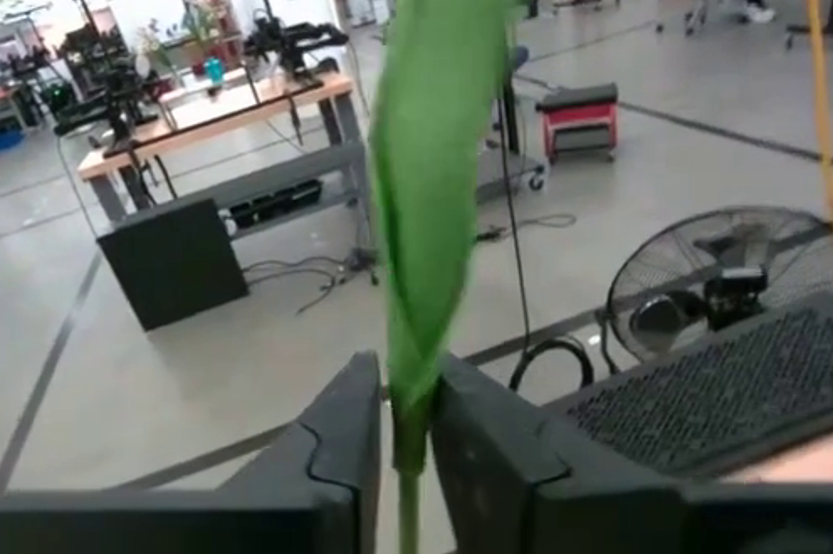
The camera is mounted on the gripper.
In the wrist camera view, aligning the jaws with the long leaf at (x=427, y=183) takes a move of 2 millimetres to the right and 40 millimetres up.
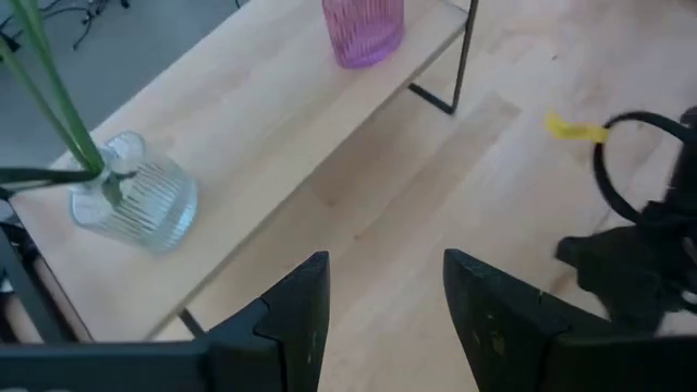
In the wrist camera view, aligning the jaws with the pink vase takes a move of 1 millimetre to the left and 89 millimetres up.
